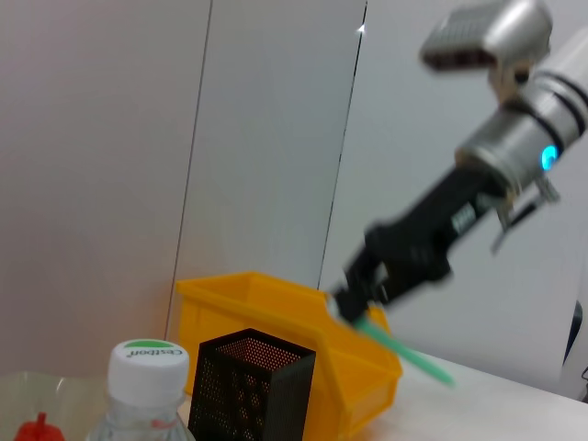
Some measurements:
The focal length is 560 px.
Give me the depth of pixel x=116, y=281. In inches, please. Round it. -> 22
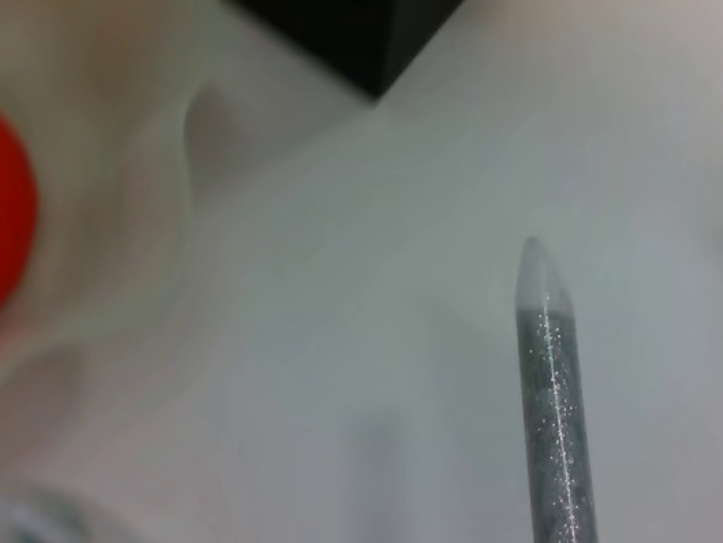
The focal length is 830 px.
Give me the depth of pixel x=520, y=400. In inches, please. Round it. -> 10
